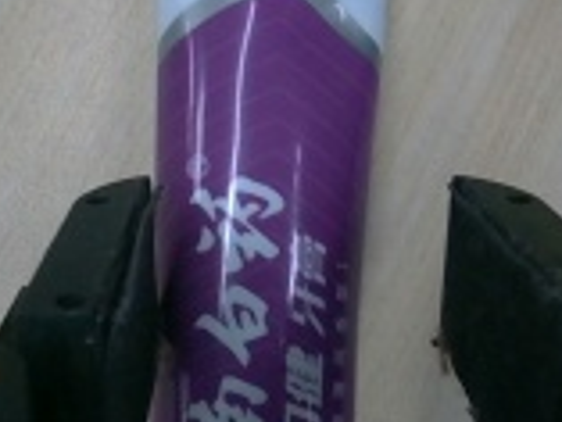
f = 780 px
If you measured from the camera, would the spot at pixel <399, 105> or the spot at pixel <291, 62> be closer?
the spot at pixel <291, 62>
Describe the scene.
A purple tube with silvery-white Chinese lettering lies on a light, wood-grained surface. The dark jaws of a gripper are on either side of it, with the left one right beside the tube and the right one further away. The top end of the tube is pale, with a silver-grey border.
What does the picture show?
A close view of a purple tube with Chinese writing between two black gripper jaws on a pale wood-look surface.
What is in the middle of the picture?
A purple toothpaste tube
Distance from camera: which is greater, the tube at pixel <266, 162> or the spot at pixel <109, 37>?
the spot at pixel <109, 37>
